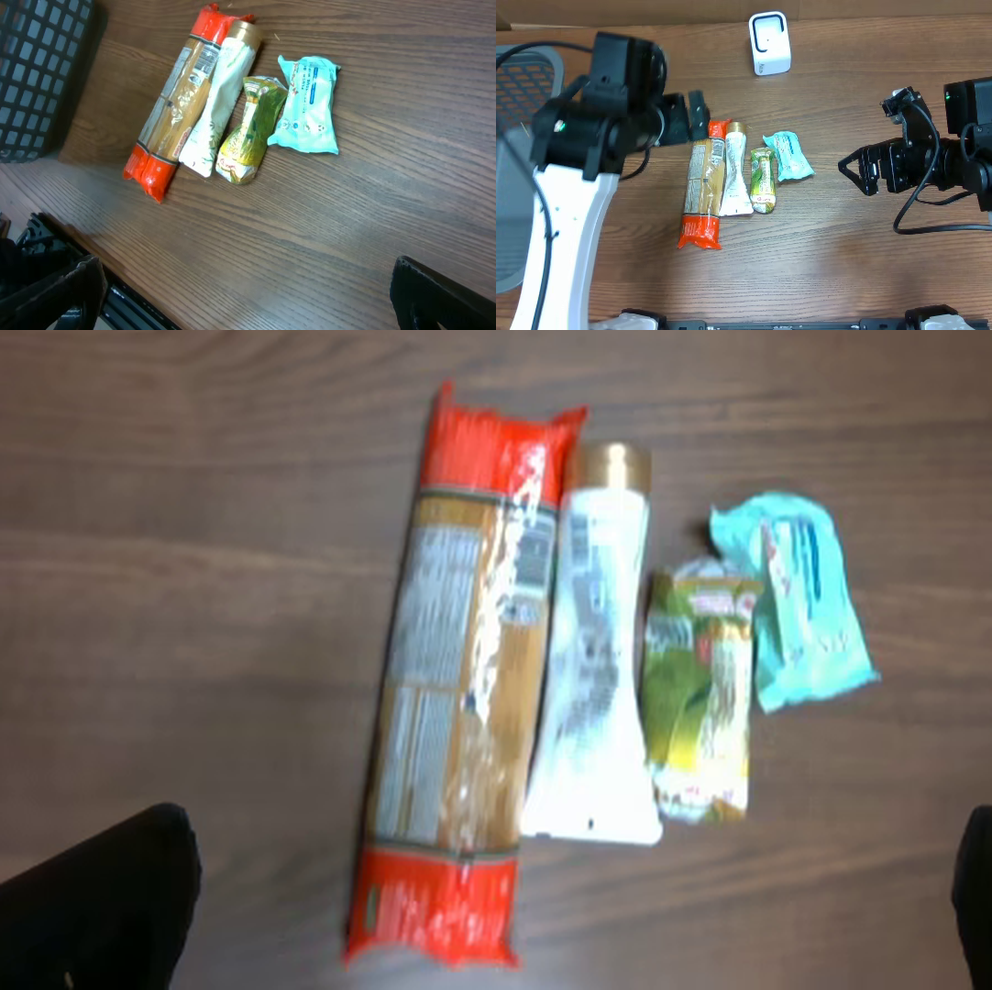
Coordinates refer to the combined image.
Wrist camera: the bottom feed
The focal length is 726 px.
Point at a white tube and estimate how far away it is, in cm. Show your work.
Pixel: (589, 680)
Edge pixels: (592, 443), (592, 839)
Size in the image = 839 - 443 = 396 px
Physical size ≈ 20.5 cm
Depth = focal length * physical size / size in the image = 726 * 20.5 / 396 = 37.6 cm
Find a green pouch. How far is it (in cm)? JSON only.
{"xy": [696, 690], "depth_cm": 37.9}
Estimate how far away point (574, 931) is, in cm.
40.8
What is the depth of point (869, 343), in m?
0.469
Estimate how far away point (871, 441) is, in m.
0.465
